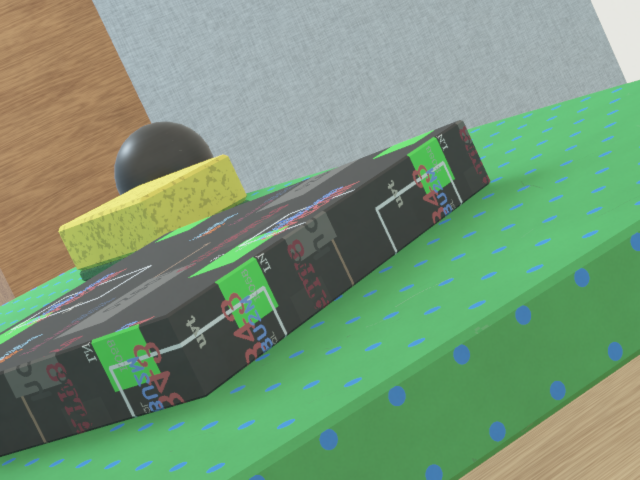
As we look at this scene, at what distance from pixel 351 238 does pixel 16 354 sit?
0.112m

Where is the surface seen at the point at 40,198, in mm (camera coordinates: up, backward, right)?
(53, -2114, -354)

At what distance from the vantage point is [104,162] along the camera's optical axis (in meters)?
2.162

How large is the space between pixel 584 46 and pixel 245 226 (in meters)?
4.950

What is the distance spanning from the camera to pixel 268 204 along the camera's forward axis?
0.619 m

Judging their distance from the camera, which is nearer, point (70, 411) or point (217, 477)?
point (217, 477)

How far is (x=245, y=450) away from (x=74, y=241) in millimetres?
556

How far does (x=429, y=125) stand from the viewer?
4.733 m

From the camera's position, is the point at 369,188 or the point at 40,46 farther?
the point at 40,46

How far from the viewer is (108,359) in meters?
0.478

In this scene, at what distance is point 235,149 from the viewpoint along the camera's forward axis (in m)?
4.152

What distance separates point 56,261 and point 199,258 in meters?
1.590

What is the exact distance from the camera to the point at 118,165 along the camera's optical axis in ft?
3.309

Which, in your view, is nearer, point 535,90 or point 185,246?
point 185,246

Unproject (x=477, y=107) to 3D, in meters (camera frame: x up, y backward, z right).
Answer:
(0.390, -4.917, 0.464)

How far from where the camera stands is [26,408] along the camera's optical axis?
50.4cm

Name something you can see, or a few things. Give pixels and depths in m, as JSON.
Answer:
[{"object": "sponge", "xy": [150, 214], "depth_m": 0.860}]

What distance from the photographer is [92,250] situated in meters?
0.914
